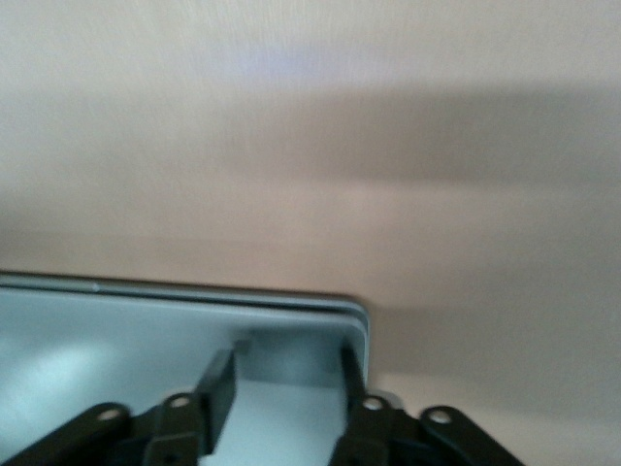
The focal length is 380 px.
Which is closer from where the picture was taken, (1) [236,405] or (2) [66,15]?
(2) [66,15]

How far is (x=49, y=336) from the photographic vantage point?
7.52 inches

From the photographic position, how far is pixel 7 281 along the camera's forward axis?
18.7 centimetres

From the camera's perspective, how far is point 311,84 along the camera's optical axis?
0.443ft

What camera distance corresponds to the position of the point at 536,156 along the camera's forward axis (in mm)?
133

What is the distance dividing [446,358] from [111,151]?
0.17 meters

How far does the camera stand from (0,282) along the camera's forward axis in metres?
0.19

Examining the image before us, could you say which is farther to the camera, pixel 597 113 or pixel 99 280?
pixel 99 280

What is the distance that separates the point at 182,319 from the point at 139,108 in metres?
0.09

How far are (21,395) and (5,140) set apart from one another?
14.3 cm

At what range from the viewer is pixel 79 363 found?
0.641ft

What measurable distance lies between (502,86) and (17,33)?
18.0 centimetres

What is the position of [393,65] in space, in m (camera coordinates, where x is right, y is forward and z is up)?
(0.028, 0.129, 0.058)

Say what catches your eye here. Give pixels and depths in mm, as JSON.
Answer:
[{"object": "lid", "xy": [116, 341], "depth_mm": 186}]

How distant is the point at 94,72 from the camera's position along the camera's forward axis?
0.475 feet

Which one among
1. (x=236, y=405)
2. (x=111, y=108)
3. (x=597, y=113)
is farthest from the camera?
(x=236, y=405)

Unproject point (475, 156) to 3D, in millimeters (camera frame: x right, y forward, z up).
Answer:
(59, 136, 28)

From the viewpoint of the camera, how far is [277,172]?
0.490 ft
